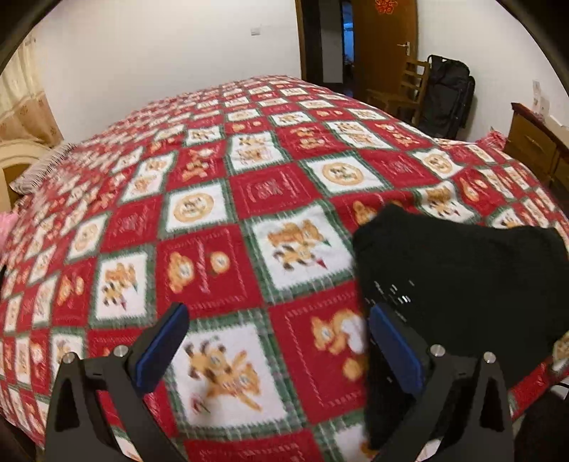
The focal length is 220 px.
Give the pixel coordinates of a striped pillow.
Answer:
(43, 167)

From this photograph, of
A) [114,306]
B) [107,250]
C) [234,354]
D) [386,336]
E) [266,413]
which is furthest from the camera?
[107,250]

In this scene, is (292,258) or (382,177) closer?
(292,258)

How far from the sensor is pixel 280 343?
0.475 feet

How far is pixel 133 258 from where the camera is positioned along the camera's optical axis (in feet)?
0.666

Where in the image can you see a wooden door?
(388,38)

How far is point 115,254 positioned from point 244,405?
0.219m

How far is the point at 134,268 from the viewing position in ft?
0.639

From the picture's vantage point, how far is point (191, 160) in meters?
0.338

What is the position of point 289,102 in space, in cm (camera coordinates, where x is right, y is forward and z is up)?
(3.1, 52.4, 39.5)

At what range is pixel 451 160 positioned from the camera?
0.894ft

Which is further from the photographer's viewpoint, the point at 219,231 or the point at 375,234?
the point at 219,231

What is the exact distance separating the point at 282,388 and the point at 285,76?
1380mm

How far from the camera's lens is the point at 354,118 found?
414 mm

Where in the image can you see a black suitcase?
(447, 95)

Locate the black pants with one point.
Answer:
(458, 281)

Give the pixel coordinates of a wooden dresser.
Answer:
(533,142)

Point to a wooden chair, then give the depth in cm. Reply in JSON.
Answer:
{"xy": [405, 89], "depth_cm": 141.7}

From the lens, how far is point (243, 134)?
382 millimetres

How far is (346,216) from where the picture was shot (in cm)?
21.3

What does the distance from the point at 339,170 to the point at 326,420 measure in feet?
0.897

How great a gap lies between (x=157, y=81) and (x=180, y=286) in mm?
2235

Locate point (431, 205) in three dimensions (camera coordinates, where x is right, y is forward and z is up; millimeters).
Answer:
(186, 214, 45)
